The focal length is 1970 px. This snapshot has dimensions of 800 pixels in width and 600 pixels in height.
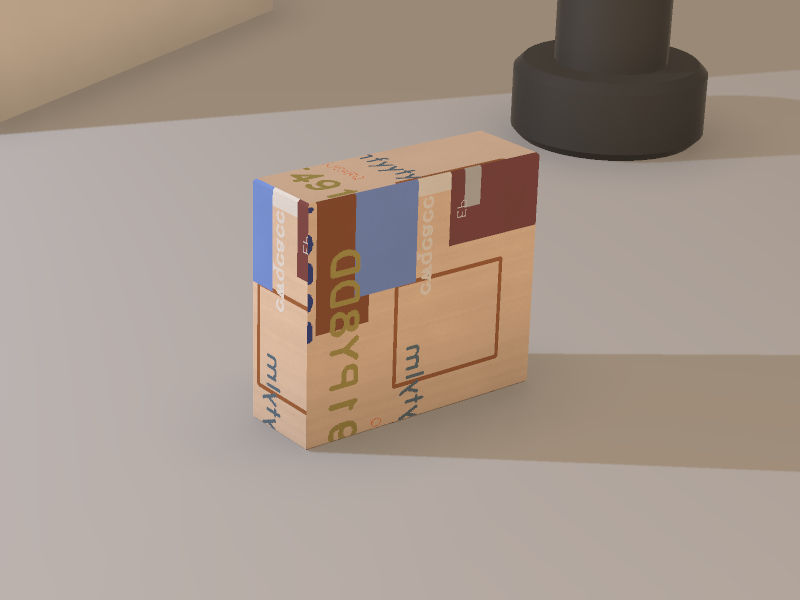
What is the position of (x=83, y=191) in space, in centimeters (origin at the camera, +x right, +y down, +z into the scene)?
(-13.0, -4.5, 81.2)

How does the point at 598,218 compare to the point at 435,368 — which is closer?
the point at 435,368

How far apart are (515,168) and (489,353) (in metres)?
0.06

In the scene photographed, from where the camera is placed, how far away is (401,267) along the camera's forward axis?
23.56 inches

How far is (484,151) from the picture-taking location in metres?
0.62

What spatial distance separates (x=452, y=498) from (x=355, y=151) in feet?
1.06

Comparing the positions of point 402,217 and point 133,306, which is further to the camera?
point 133,306

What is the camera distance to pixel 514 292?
0.63 m

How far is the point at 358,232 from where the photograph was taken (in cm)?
58.3

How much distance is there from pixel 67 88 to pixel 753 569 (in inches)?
19.87

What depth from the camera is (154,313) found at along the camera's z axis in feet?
2.28

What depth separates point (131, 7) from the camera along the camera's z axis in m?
0.97

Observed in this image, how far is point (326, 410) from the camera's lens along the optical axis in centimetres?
59.8

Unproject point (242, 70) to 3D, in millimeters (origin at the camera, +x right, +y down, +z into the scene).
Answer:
(-79, -115, 987)

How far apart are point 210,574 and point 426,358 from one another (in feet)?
0.39

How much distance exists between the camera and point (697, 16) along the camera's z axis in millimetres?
1117

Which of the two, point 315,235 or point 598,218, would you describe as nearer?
point 315,235
